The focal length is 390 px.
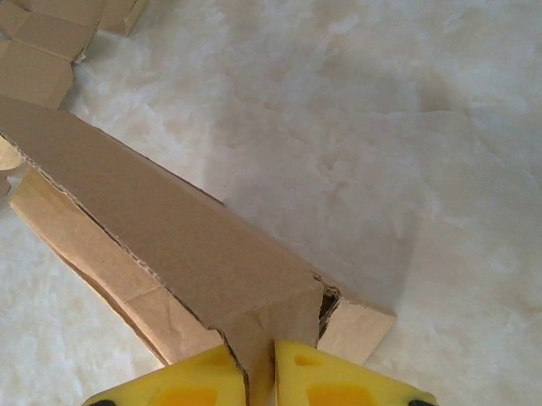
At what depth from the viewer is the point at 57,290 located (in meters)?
0.355

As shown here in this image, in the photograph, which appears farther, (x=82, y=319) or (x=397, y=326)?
(x=82, y=319)

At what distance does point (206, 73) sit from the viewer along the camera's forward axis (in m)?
0.369

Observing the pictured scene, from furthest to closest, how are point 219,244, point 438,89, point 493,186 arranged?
point 438,89, point 493,186, point 219,244

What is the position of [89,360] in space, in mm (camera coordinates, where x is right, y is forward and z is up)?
(-150, 317, -131)

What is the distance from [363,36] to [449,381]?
0.253 m

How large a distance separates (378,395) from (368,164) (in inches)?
9.02

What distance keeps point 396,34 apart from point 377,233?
157 millimetres

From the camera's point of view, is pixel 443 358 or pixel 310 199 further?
pixel 310 199

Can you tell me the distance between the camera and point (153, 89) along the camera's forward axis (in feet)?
1.278

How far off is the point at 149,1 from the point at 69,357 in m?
0.375

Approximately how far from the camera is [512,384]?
211mm

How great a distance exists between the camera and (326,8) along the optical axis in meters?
0.339

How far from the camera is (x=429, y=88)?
282 millimetres

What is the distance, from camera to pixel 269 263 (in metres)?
0.111

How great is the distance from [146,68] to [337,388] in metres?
0.400

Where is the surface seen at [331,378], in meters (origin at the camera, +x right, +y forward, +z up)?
(0.011, 0.071, -0.032)

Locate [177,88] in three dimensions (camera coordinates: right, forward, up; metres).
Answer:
(-0.090, 0.377, 0.110)

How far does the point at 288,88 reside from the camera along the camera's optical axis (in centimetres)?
32.8

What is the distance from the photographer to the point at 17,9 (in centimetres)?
53.2

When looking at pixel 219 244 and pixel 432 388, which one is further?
pixel 432 388

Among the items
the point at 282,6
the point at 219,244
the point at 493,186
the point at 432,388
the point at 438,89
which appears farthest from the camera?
the point at 282,6

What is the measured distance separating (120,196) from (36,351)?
0.305 m
